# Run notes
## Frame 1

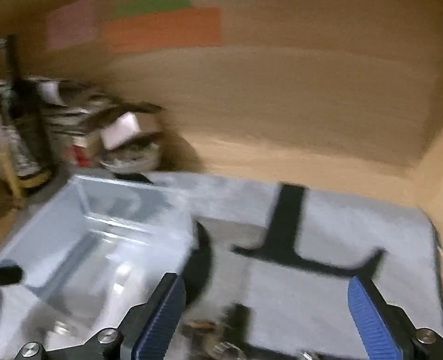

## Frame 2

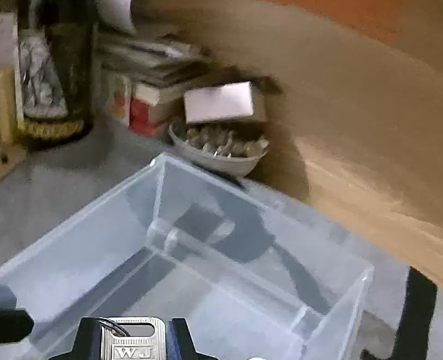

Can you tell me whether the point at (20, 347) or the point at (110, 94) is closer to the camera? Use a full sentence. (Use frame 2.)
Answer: Between the point at (20, 347) and the point at (110, 94), the one that comes first in depth is the point at (20, 347).
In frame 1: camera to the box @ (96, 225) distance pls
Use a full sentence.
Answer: The camera sees the box @ (96, 225) at a depth of 352 millimeters.
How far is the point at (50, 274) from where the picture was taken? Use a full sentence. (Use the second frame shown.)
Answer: The point at (50, 274) lies at roughly 159 millimeters from the camera.
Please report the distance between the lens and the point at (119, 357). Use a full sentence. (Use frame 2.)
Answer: The picture puts the point at (119, 357) at a depth of 104 millimeters.
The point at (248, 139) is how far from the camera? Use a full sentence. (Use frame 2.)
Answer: The camera sees the point at (248, 139) at a depth of 359 millimeters.
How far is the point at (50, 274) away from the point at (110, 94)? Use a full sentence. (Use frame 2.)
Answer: Measured in 3D, the distance from the point at (50, 274) to the point at (110, 94) is 234 millimeters.
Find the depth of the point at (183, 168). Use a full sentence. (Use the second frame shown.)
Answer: From where the picture was taken, the point at (183, 168) is about 229 millimeters away.
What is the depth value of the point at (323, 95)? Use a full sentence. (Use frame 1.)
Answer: The camera is separated from the point at (323, 95) by 377 millimeters.
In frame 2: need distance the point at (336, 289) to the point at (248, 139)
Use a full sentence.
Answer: The Euclidean distance from the point at (336, 289) to the point at (248, 139) measures 193 millimeters.
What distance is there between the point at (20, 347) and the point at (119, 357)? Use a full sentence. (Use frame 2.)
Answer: Going straight from the point at (20, 347) to the point at (119, 357) covers 107 millimeters.
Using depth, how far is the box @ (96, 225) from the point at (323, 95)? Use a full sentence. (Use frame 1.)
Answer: A string stretched from the box @ (96, 225) to the point at (323, 95) would measure 357 millimeters.
